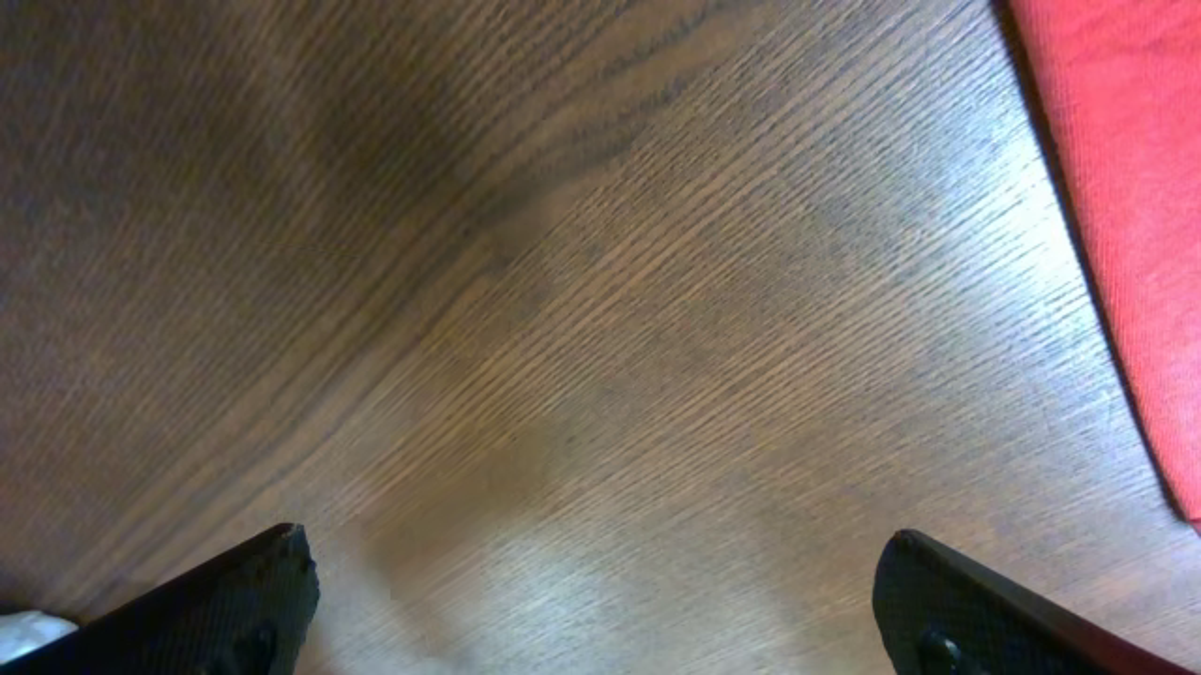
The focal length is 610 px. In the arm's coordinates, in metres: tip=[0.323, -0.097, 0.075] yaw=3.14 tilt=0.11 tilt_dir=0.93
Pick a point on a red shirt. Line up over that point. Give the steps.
Red shirt: at (1126, 207)
Where the gripper would land: (617, 309)
Offset right in the image ≈ 0.119 m
Offset up in the image ≈ 0.034 m
Image right, in the arm's axes = (cos(yaw), sin(yaw)) = (cos(3.14), sin(3.14)) = (-1.000, 0.002)
Image up, in the arm's axes = (-sin(yaw), cos(yaw)) = (-0.002, -1.000)
Move = offset right * image right + offset up * image up = 0.119 * (-1.000, 0.002) + 0.034 * (-0.002, -1.000) = (-0.119, -0.034) m
New position = tip + move = (0.323, -0.097) + (-0.119, -0.034) = (0.204, -0.131) m
Distance to move = sqrt((-0.119)^2 + (-0.034)^2) = 0.124 m
Lined up before moving (within 0.02 m)? 0.124 >= 0.02, so no
